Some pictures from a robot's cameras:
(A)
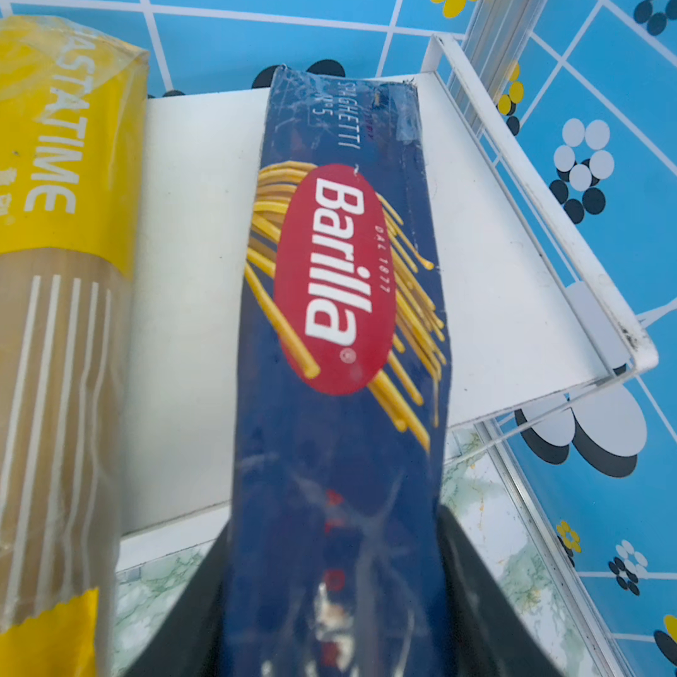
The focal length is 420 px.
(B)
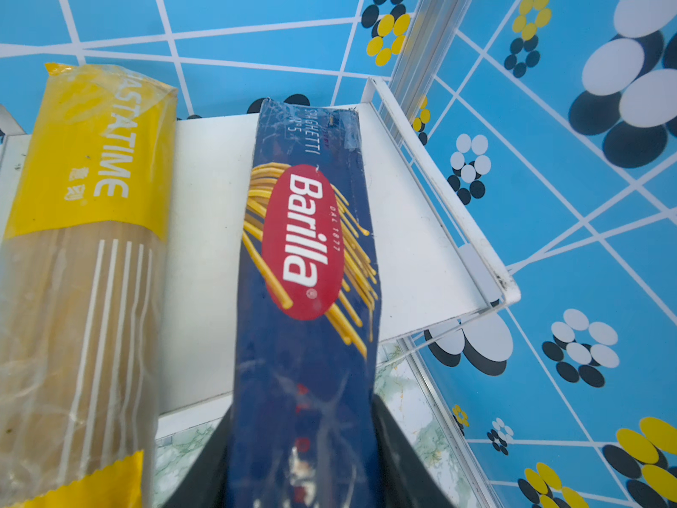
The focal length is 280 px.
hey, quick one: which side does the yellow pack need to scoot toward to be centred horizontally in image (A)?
Right

